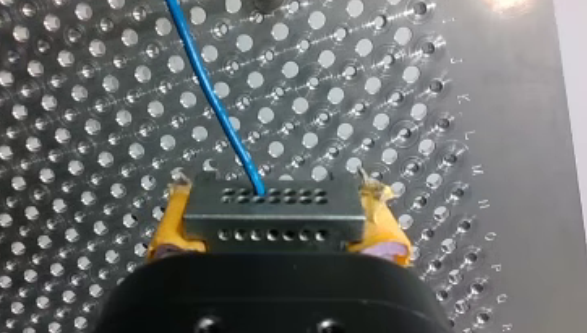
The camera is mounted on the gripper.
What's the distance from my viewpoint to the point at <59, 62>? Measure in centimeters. 30.1 cm
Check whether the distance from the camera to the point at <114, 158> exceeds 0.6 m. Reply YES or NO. NO
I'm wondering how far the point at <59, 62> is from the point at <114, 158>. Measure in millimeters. 67 mm
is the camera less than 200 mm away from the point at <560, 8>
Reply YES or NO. NO
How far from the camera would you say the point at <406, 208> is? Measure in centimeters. 30.3 cm
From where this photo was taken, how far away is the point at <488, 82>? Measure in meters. 0.282 m
